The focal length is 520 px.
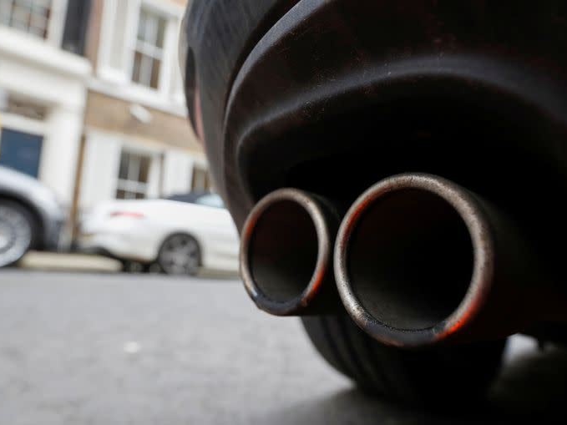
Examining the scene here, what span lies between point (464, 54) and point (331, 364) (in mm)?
919

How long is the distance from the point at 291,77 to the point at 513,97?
271mm

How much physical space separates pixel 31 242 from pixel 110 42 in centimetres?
551

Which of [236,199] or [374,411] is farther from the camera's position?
[374,411]

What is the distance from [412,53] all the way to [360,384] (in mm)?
990

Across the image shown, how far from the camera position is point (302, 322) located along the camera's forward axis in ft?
4.10

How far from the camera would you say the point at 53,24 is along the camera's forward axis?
336 inches

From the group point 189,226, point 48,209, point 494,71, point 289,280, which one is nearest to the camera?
point 494,71

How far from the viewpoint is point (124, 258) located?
16.8 ft

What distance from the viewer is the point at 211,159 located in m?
1.00

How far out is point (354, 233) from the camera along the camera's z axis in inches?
24.5

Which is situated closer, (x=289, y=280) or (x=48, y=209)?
(x=289, y=280)

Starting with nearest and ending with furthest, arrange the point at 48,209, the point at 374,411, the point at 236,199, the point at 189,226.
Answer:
1. the point at 236,199
2. the point at 374,411
3. the point at 48,209
4. the point at 189,226

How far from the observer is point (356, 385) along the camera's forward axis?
1.44 m

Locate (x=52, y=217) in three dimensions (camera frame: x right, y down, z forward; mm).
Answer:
(-1980, 43, 4490)

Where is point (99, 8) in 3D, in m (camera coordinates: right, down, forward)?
(-3.09, -3.43, 8.82)

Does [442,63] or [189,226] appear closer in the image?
[442,63]

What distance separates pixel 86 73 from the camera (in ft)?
28.1

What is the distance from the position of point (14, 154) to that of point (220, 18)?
8.49 meters

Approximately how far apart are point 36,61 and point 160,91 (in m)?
2.17

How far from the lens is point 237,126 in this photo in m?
0.79

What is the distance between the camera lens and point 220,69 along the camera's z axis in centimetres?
77

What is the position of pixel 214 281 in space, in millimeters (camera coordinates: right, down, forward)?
(-634, 634, 4797)
